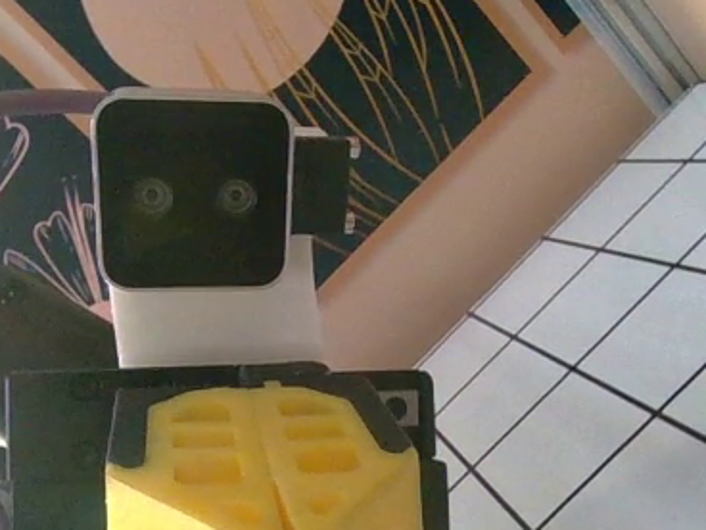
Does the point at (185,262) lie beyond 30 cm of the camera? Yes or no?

no

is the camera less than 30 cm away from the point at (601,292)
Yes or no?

no

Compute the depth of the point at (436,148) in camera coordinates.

77.4 cm

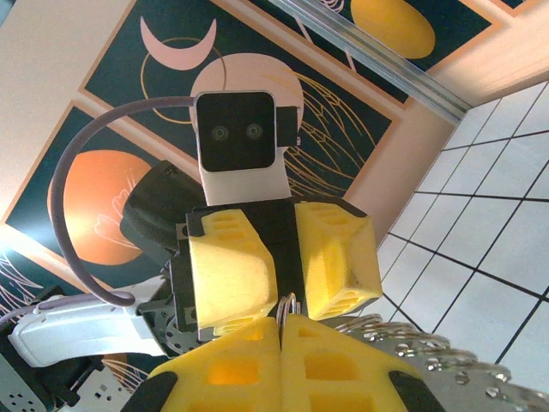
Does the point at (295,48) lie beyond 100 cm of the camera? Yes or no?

no

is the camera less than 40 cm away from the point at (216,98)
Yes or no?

yes

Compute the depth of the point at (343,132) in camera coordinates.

75.1 cm

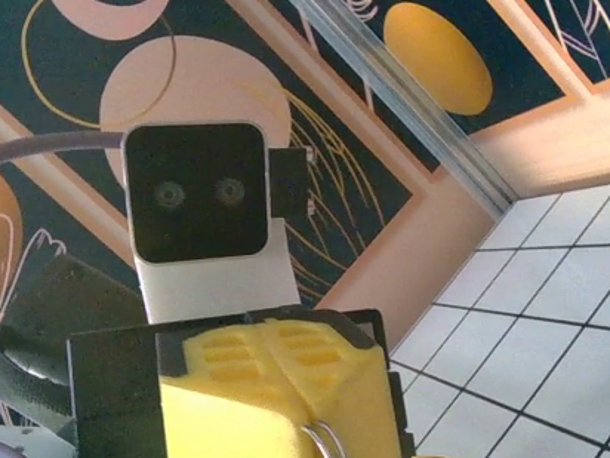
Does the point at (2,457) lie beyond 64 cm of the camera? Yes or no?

no

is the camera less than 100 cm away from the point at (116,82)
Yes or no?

yes

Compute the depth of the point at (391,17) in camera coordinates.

77.6 cm

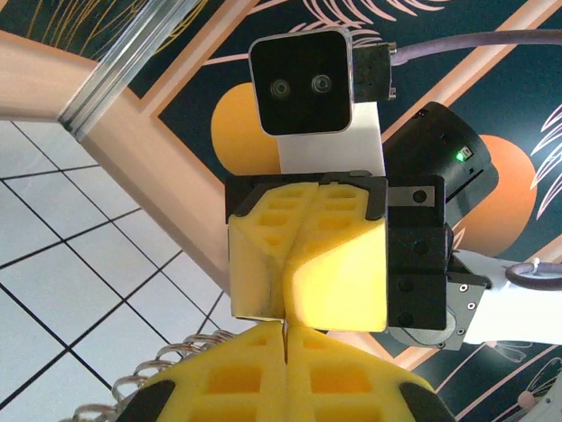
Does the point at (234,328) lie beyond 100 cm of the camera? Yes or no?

no

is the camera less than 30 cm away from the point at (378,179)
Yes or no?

yes

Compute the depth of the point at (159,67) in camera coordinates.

64.1 cm

